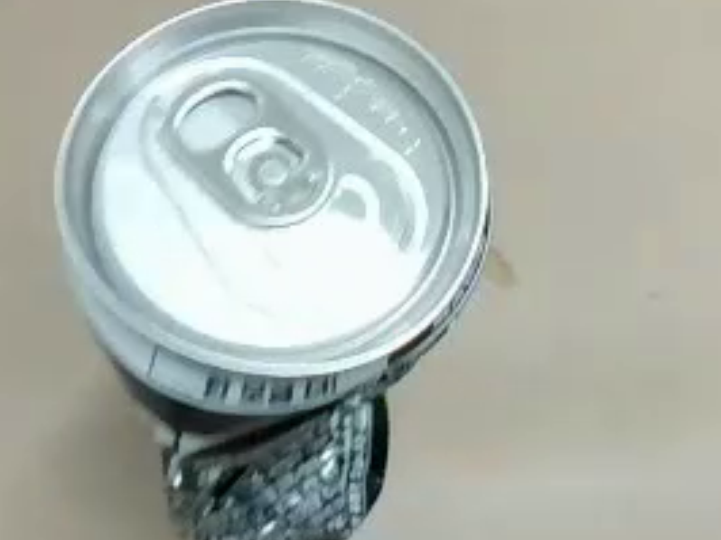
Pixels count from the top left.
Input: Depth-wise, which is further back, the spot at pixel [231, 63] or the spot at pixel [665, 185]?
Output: The spot at pixel [665, 185]
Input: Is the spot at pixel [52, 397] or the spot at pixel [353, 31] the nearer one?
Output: The spot at pixel [353, 31]
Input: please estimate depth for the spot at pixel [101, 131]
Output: 123mm
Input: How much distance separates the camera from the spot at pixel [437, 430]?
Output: 239mm
